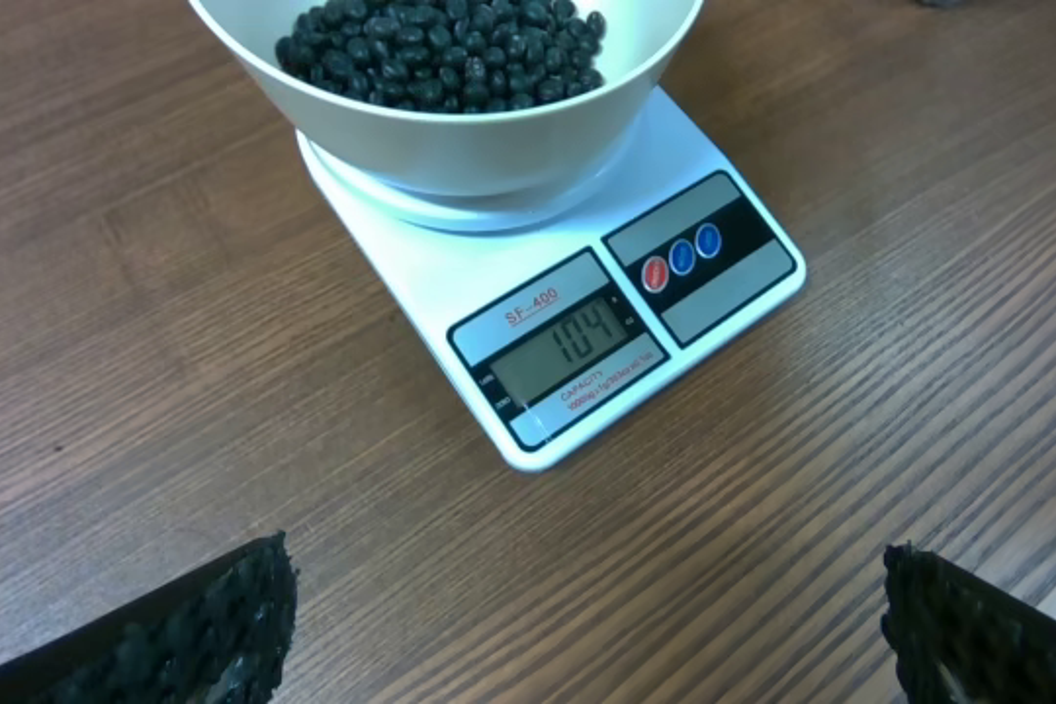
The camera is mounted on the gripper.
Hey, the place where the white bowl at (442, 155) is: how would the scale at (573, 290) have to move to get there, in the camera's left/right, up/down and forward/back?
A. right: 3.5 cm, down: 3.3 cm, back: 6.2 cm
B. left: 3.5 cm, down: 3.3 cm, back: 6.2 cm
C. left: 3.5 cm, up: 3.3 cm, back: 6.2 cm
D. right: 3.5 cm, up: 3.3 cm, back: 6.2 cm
C. left: 3.5 cm, up: 3.3 cm, back: 6.2 cm
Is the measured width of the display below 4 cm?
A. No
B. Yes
B. Yes
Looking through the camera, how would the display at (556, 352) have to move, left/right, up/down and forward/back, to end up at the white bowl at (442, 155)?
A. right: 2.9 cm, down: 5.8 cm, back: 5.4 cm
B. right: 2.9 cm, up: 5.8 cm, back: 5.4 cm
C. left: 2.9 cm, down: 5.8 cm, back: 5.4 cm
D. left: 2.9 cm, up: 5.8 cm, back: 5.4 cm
D. left: 2.9 cm, up: 5.8 cm, back: 5.4 cm
